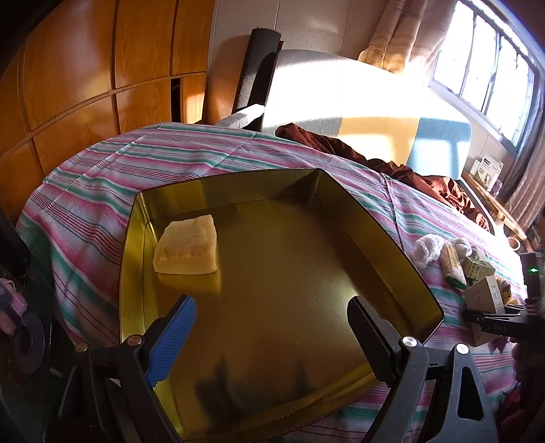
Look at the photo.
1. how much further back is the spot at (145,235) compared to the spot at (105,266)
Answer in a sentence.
The gap is 4.0 centimetres.
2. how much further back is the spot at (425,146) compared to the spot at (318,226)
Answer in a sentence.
The gap is 46.1 centimetres.
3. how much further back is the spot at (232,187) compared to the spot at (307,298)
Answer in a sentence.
The gap is 7.2 centimetres.
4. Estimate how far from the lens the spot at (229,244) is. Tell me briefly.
Estimated at 24.5 centimetres.
